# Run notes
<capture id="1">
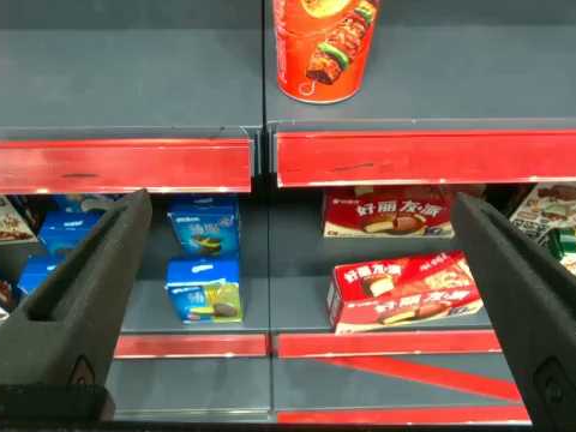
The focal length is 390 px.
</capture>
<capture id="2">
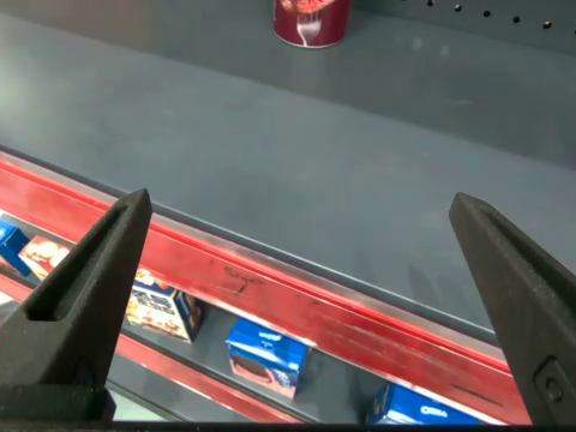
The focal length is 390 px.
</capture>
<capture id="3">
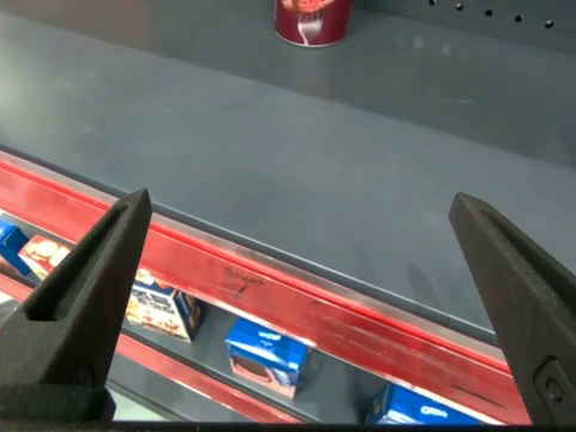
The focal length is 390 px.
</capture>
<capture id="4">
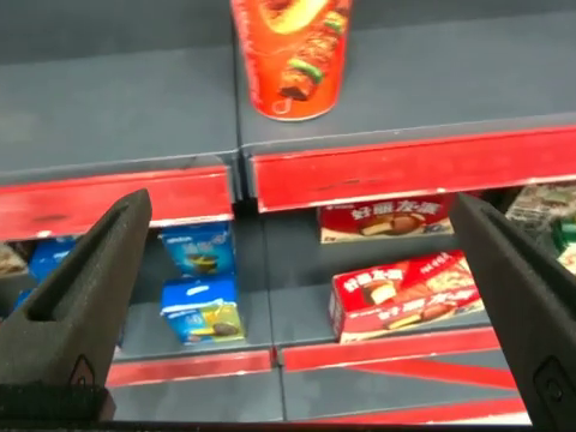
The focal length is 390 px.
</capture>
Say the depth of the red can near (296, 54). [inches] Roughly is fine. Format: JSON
{"result_in": 10}
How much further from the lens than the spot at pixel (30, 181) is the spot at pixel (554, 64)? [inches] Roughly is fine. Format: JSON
{"result_in": 2}
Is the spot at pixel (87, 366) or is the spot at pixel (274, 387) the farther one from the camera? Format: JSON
{"result": "spot at pixel (274, 387)"}
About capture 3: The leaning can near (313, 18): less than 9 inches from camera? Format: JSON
{"result": false}
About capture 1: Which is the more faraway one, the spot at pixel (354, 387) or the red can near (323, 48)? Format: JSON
{"result": "spot at pixel (354, 387)"}
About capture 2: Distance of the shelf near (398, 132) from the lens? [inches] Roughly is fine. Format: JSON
{"result_in": 12}
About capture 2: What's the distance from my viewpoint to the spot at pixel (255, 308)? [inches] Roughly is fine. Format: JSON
{"result_in": 10}
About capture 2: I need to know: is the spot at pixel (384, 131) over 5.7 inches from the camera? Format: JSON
{"result": true}
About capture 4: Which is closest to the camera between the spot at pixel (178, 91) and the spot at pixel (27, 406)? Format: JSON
{"result": "spot at pixel (27, 406)"}
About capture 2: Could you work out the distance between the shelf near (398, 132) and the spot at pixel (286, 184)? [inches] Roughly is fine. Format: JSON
{"result_in": 4}
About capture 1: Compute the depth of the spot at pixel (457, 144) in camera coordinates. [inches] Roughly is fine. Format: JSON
{"result_in": 12}
